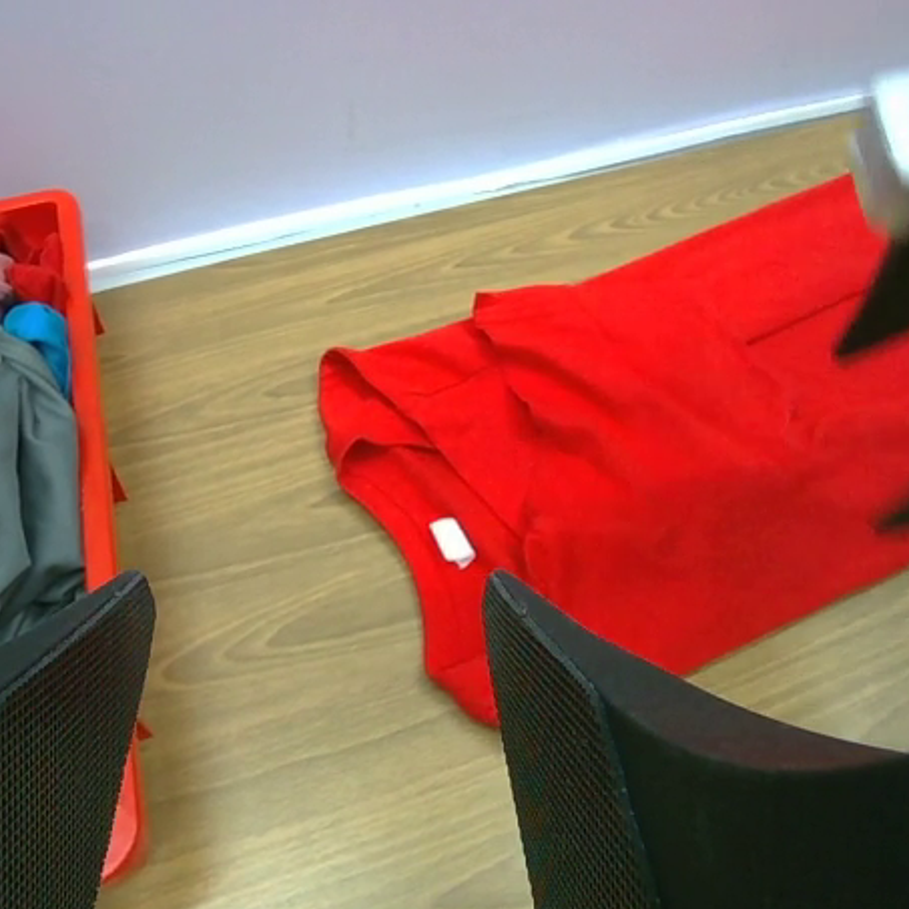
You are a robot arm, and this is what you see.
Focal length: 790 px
Relative to the gripper, the small white label is on the right.
The camera's distance to the small white label comes out to 43 cm.
